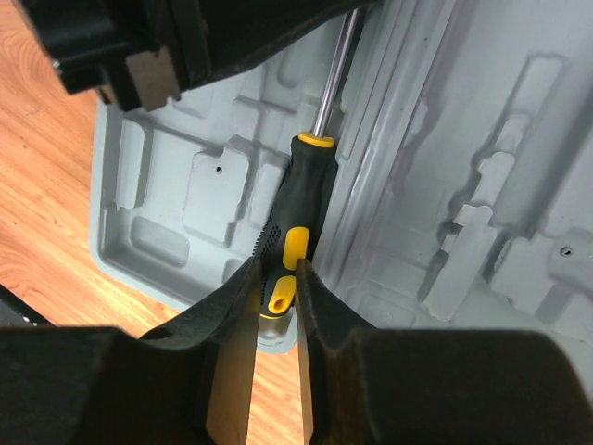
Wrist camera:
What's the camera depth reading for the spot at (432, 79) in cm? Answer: around 13.1 centimeters
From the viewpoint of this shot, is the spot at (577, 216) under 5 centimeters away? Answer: no
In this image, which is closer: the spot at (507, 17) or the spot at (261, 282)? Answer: the spot at (507, 17)
